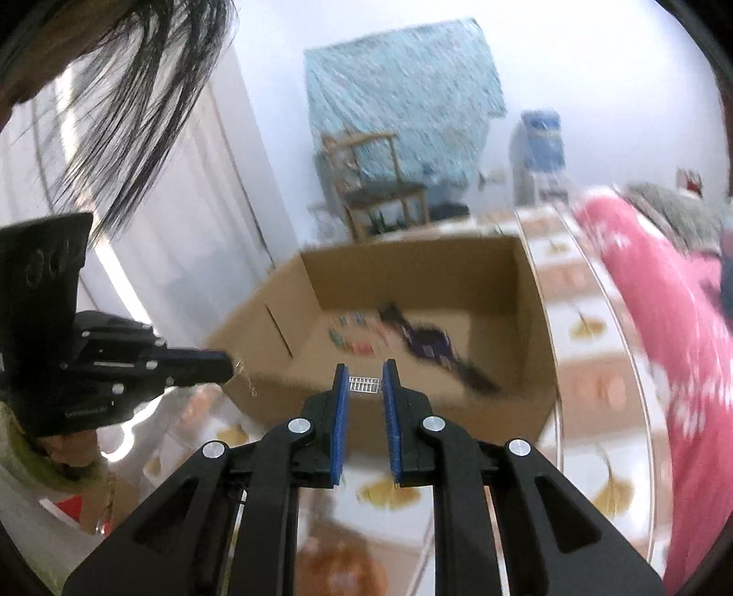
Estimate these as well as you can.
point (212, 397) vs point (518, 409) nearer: Point (518, 409).
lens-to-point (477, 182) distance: 164.5 centimeters.
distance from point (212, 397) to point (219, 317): 124.9 centimeters.
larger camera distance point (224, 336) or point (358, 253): Point (358, 253).
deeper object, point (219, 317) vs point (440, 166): Point (440, 166).
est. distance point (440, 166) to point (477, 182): 27.0 centimeters.
